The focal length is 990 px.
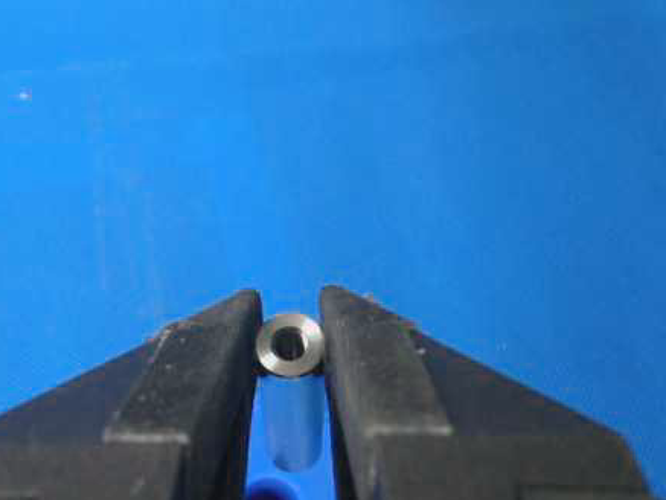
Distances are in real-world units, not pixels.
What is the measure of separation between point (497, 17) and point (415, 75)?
43 millimetres

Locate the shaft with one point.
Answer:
(290,345)

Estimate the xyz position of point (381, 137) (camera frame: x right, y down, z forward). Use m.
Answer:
(0.016, -0.037, 0.326)

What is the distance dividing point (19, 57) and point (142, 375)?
0.835 ft

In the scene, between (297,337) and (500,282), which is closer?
(297,337)

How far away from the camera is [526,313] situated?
29.4 centimetres

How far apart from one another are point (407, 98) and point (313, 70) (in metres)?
0.033

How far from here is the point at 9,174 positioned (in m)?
0.305

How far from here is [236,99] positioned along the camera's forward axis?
1.080 ft

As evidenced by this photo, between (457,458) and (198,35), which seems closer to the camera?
(457,458)

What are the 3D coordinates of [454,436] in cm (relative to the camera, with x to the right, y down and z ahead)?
(1.1, 1.6, 8.7)

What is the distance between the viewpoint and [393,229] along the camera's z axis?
0.306m

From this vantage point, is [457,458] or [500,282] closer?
[457,458]

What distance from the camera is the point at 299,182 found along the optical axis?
31.3 cm

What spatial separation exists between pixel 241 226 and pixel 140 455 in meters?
0.222

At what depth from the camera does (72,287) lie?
28.6 cm

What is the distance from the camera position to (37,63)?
331mm

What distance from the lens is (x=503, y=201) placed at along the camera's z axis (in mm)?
315
